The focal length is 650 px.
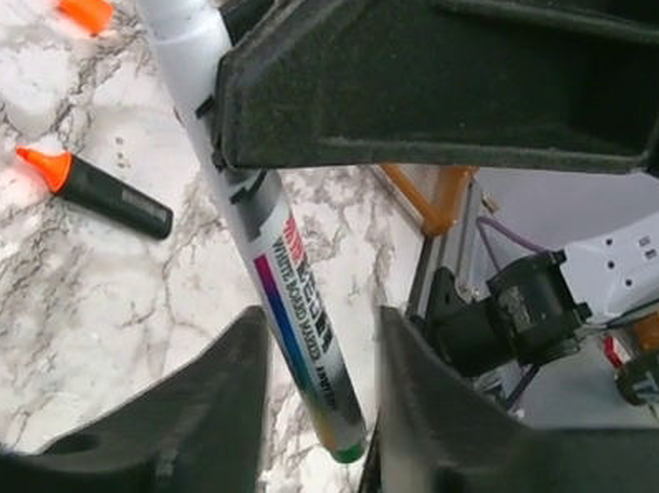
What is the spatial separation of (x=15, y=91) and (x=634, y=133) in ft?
1.208

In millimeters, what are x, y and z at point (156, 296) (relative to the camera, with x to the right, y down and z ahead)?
(-104, 30, 394)

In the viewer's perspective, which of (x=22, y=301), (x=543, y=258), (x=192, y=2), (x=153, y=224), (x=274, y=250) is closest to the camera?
(x=192, y=2)

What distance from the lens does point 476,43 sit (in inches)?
3.95

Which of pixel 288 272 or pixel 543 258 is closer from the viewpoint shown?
pixel 288 272

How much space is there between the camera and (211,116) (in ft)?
0.285

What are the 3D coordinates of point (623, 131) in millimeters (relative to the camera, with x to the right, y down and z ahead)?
(54, -21, 116)

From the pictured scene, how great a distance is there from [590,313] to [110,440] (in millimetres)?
484

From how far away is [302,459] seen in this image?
42.1cm

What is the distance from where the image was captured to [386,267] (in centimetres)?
60.9

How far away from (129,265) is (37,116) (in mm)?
104

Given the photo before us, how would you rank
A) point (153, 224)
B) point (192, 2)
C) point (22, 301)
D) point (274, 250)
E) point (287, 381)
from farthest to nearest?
point (287, 381) > point (153, 224) > point (22, 301) > point (274, 250) > point (192, 2)

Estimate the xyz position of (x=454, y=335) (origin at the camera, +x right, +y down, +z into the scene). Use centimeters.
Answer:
(11.3, 8.0, 58.5)

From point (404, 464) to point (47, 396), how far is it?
0.296 metres

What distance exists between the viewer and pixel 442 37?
0.096 metres

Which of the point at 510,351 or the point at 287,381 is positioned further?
the point at 510,351

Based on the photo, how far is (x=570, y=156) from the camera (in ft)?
0.363

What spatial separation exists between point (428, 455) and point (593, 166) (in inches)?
2.69

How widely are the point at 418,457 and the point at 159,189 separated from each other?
392 millimetres

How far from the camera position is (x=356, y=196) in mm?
626

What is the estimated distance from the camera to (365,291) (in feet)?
1.851

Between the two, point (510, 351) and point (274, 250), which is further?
point (510, 351)

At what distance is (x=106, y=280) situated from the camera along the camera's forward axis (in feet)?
1.222
